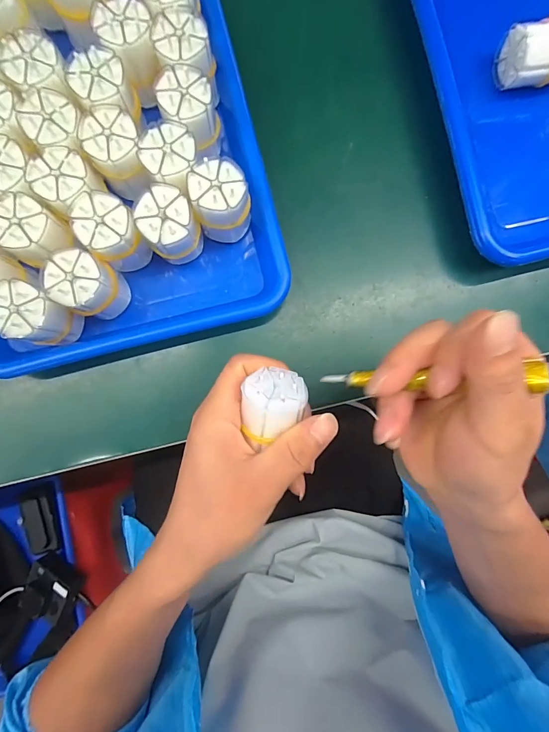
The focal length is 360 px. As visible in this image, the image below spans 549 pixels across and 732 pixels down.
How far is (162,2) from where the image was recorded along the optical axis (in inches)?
9.75

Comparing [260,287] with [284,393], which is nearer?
[284,393]

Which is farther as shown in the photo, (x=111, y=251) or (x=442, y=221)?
(x=442, y=221)

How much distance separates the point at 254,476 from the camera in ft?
0.670

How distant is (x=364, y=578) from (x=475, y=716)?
0.150 meters

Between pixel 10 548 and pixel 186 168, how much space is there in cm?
66.4

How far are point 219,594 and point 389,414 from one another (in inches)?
12.33

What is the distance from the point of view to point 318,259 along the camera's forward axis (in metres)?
0.303

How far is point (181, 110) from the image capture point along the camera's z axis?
24.4cm

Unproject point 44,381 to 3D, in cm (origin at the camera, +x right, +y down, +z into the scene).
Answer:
(-18.7, 1.2, 29.5)

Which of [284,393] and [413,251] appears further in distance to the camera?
[413,251]

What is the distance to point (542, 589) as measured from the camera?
266mm

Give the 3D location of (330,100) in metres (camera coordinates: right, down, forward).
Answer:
(0.049, -0.229, 0.314)

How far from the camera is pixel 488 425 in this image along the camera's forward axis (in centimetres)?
17.2

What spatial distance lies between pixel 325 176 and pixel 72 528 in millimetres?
668

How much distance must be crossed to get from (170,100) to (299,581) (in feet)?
1.366

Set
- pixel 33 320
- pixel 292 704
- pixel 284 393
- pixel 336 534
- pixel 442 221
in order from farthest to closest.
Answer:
pixel 336 534, pixel 442 221, pixel 292 704, pixel 33 320, pixel 284 393

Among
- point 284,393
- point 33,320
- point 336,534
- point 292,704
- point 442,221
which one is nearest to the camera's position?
point 284,393

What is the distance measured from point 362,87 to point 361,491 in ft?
1.281

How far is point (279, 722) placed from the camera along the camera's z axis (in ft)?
0.814

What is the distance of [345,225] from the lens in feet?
0.998

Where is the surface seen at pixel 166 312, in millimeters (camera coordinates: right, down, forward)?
(-88, -44, 298)

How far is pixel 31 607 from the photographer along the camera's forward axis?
54.2 centimetres
